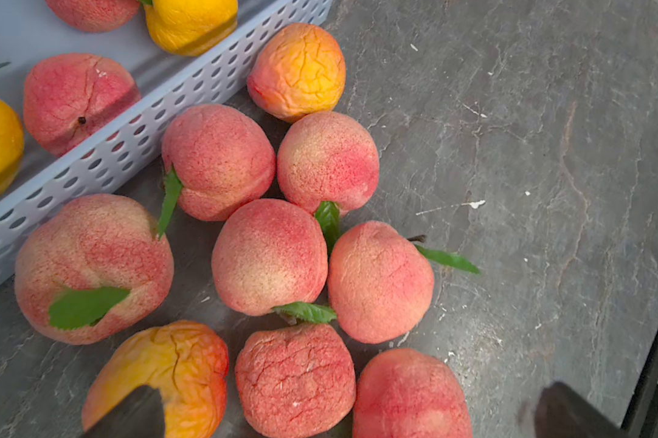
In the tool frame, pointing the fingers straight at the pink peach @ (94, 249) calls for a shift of 13 centimeters left and 4 centimeters down.
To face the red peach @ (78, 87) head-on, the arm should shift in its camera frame up.
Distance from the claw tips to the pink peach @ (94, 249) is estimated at 16 centimeters.
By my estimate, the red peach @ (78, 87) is 24 centimeters from the camera.
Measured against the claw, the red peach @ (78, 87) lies left.
